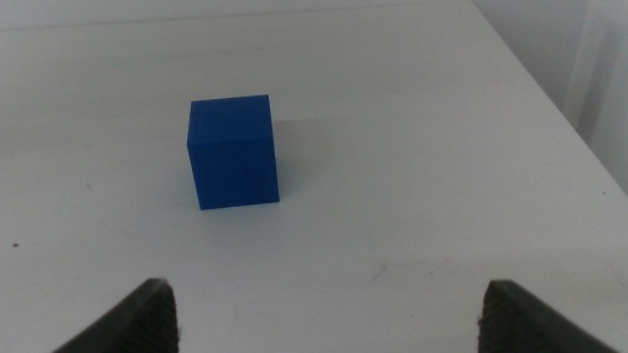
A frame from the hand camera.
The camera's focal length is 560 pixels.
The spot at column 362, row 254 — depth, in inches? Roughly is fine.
13 inches
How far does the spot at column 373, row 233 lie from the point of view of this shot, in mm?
332 millimetres
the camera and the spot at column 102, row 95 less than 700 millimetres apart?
yes
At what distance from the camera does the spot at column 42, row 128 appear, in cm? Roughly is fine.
44 centimetres
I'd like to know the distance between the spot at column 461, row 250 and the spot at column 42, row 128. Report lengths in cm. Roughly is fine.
33 centimetres
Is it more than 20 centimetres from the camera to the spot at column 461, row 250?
yes
